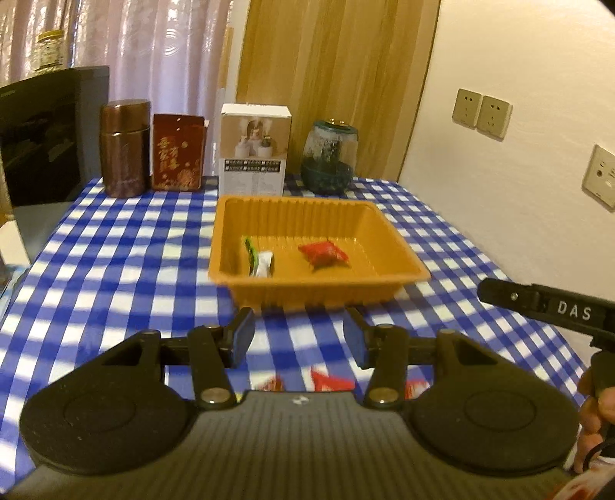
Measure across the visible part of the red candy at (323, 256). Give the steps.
True size ~ 3.7 cm
Endpoints: (321, 241), (325, 266)
Size in the image = sqrt((325 - 321)**2 + (266 - 241)**2) = 25 px
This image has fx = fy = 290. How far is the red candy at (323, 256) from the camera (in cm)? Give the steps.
Distance from the camera = focal length * true size / size in the image = 290 * 3.7 / 25 = 42.9 cm
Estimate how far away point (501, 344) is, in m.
0.330
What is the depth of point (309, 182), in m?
0.648
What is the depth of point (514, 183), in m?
0.461
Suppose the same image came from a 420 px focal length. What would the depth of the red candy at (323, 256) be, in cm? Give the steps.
Distance from the camera = focal length * true size / size in the image = 420 * 3.7 / 25 = 62.2 cm
